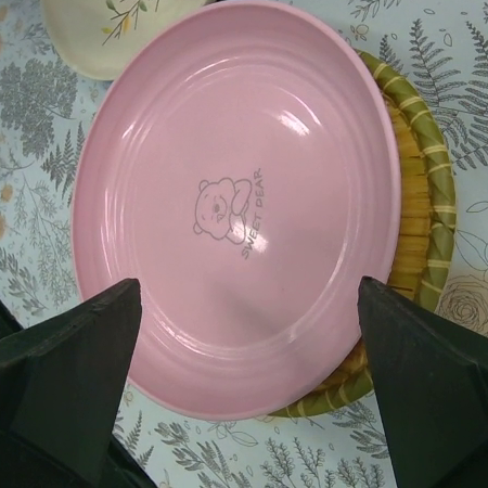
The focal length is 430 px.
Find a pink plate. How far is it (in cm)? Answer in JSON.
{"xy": [236, 188], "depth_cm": 21.7}
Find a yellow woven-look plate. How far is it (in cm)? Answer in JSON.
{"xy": [427, 223], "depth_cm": 15.9}
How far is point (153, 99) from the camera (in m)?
0.249
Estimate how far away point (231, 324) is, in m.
0.211
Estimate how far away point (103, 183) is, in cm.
26.4
